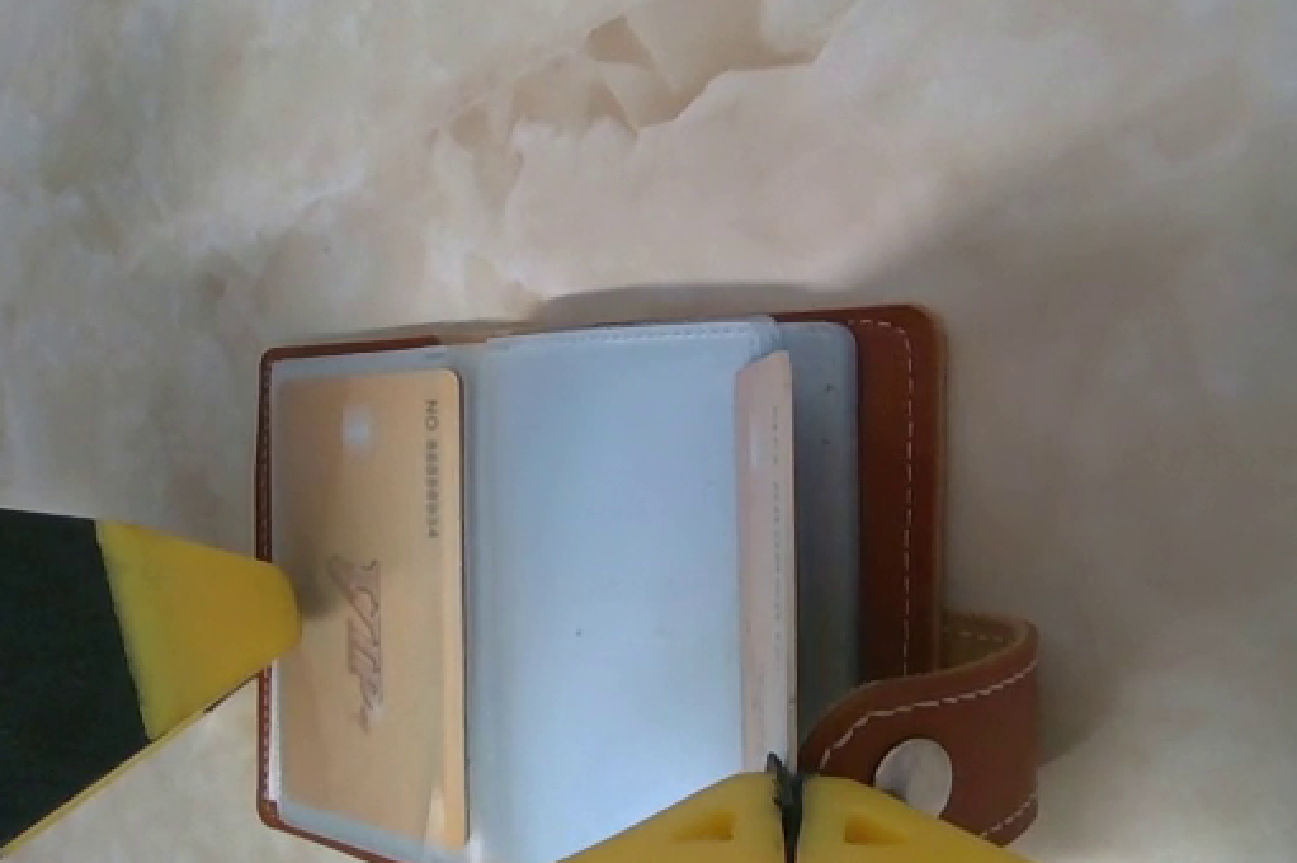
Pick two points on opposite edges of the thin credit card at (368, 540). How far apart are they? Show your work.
True size ≈ 8.1 cm
Edge pixels: (366, 375), (372, 824)
Apparent size = sqrt((372 - 366)^2 + (824 - 375)^2) = 449 px
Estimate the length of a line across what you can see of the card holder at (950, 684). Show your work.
True size ≈ 6.6 cm
Edge pixels: (628, 329), (650, 801)
Apparent size = sqrt((650 - 628)^2 + (801 - 329)^2) = 473 px
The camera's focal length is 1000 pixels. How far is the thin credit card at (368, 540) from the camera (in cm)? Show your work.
Distance = focal length * true size / apparent size = 1000 * 8.1 / 449 = 18.0 cm
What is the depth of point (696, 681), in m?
0.134
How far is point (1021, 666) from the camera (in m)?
0.117
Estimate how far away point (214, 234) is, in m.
0.236
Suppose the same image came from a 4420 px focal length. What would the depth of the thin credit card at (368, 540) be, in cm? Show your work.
Distance = focal length * true size / apparent size = 4420 * 8.1 / 449 = 79.7 cm
